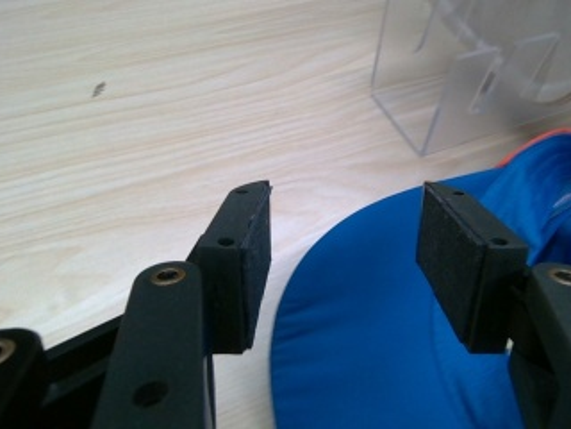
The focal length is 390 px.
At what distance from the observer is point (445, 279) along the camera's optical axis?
0.09 metres

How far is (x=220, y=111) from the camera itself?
252mm

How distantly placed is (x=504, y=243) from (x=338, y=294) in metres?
0.08

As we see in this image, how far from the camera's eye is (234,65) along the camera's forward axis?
28.2cm

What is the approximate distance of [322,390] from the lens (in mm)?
143

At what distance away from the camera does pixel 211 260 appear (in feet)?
0.26

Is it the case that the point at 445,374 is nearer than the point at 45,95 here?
Yes

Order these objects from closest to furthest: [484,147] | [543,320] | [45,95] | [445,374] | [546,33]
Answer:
[543,320] → [445,374] → [546,33] → [484,147] → [45,95]

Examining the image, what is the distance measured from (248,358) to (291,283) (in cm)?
4.3

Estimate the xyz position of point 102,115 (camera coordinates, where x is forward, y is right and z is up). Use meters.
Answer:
(0.251, -0.114, 0.062)

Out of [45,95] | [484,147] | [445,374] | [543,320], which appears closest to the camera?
[543,320]

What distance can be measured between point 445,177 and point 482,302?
0.515ft

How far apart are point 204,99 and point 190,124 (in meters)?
0.03

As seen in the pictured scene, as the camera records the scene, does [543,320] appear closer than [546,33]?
Yes

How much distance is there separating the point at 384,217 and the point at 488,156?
0.12 metres

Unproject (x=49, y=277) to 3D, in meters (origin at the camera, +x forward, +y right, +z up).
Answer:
(0.186, -0.108, -0.029)

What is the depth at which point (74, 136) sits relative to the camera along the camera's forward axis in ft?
0.79

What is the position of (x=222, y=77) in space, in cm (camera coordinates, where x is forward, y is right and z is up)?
(27.3, -4.3, 9.5)

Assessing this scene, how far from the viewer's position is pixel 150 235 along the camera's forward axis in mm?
199

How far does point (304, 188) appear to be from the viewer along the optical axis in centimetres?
21.5

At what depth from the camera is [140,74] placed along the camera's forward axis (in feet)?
0.90

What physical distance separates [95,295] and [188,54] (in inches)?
7.43

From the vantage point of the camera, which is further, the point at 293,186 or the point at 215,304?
the point at 293,186
